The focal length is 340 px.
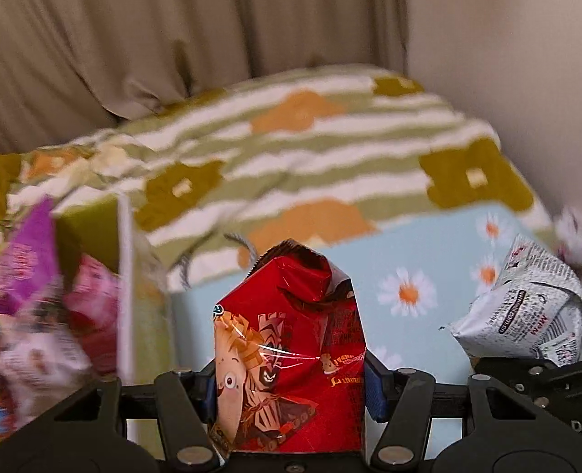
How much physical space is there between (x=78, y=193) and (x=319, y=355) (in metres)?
0.987

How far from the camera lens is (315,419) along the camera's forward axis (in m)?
0.104

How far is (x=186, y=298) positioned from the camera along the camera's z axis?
1.055 feet

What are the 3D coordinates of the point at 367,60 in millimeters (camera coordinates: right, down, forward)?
(324, -774, 1319)

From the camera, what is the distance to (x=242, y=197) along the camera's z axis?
0.712 metres

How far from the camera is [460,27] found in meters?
0.886

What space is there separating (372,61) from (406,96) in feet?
1.678

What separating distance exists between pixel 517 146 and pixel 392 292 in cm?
88.8

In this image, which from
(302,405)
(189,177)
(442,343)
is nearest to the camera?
(302,405)

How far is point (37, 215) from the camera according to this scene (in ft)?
0.825

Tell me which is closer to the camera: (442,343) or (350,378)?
(350,378)

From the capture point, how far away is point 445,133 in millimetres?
769

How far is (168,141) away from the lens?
95.0 centimetres

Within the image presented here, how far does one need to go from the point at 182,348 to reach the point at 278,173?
1.747ft

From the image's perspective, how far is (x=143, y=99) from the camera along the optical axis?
1.120m

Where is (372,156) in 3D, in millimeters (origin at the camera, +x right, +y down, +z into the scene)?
(185, -185, 751)

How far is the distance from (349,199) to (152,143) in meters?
0.652

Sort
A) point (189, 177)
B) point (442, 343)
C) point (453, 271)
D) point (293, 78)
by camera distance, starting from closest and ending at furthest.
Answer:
1. point (442, 343)
2. point (453, 271)
3. point (189, 177)
4. point (293, 78)

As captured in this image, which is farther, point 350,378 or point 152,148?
point 152,148

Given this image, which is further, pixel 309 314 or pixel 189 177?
pixel 189 177

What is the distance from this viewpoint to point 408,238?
13.12 inches

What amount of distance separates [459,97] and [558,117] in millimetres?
455

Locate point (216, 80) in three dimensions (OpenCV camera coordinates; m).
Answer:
(-0.288, -0.617, 1.220)
